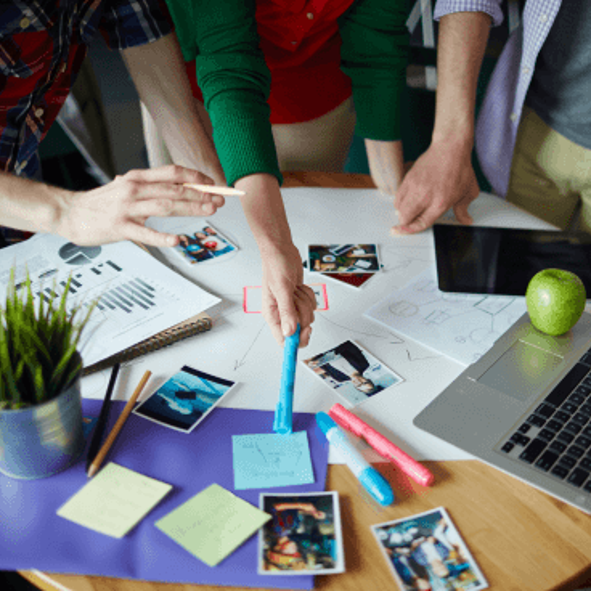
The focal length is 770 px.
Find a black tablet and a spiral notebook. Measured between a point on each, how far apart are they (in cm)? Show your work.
Black tablet: pixel (514, 259), depth: about 105.8 cm
Spiral notebook: pixel (156, 341), depth: about 85.9 cm
Offset in the image plane: about 45.1 cm
Depth offset = 105.8 - 85.9 = 19.9 cm
Total distance = sqrt(offset in the image plane^2 + depth offset^2) = sqrt(45.1^2 + 19.9^2) = 49.3 cm
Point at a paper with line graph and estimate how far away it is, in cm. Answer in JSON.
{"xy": [97, 283], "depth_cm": 94.2}
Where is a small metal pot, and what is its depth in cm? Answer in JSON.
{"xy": [36, 434], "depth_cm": 68.1}
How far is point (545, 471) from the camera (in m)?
0.744
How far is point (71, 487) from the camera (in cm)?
70.9
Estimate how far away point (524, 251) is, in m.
1.077
